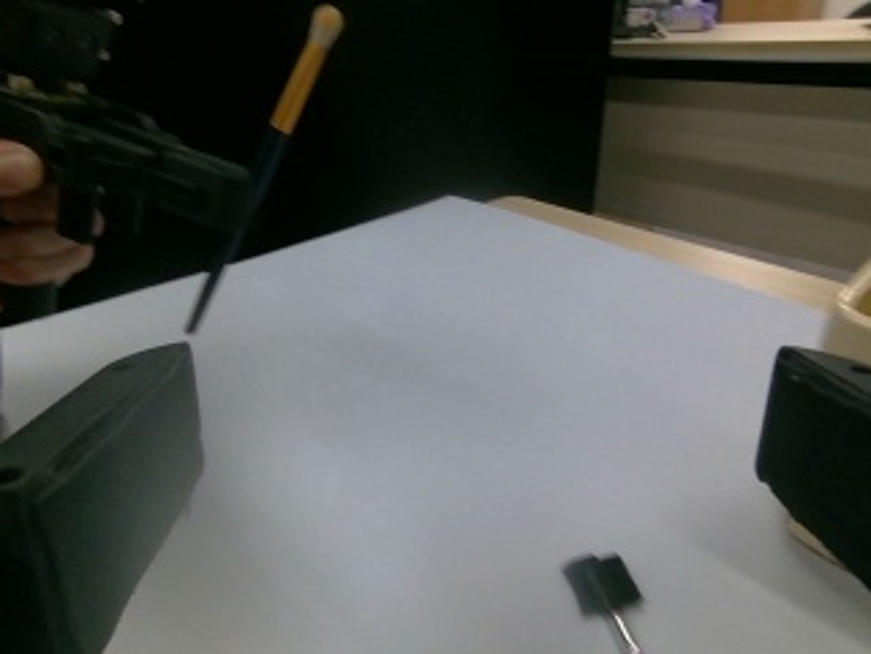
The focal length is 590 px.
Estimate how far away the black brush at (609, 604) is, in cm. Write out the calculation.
Physical size: about 2.2 cm
Opposite edges: (588, 614), (638, 593)
Size in the image = sqrt((638 - 588)^2 + (614 - 593)^2) = 54 px
Depth = focal length * physical size / size in the image = 590 * 2.2 / 54 = 24.0 cm
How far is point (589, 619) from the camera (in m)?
0.228
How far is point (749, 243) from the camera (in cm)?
152.5
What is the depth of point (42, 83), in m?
0.256
